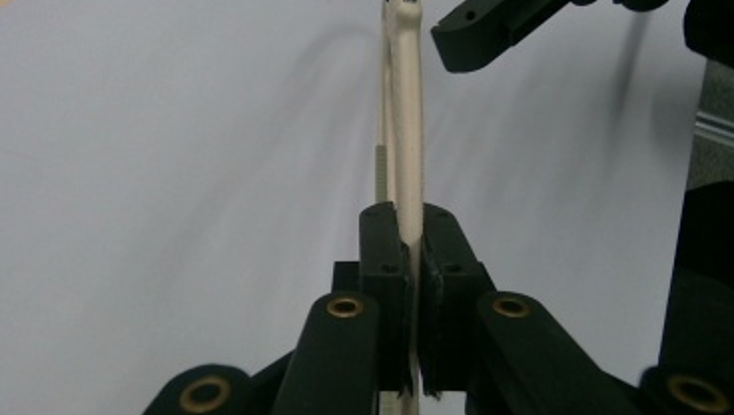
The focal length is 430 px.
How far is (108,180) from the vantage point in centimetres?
25.1

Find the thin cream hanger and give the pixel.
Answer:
[405,94]

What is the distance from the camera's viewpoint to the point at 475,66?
0.15 meters

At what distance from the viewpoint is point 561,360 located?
60 millimetres

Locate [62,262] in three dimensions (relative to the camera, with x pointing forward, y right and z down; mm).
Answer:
(224, -161, 29)

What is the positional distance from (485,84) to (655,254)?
14.5 centimetres

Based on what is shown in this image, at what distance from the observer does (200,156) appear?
261 mm

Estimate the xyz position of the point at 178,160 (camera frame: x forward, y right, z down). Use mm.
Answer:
(260, -114, -28)

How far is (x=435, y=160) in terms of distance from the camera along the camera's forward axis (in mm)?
262

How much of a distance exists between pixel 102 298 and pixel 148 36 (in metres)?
0.20

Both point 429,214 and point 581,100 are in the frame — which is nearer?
point 429,214

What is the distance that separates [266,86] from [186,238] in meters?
0.12

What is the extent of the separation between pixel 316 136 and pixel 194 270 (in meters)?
0.11

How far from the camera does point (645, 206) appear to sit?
9.71 inches

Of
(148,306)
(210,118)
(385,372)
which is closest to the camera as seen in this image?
(385,372)

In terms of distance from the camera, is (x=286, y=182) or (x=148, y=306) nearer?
(x=148, y=306)

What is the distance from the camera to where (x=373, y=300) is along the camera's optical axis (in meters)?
0.07

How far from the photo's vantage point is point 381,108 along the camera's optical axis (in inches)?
10.55
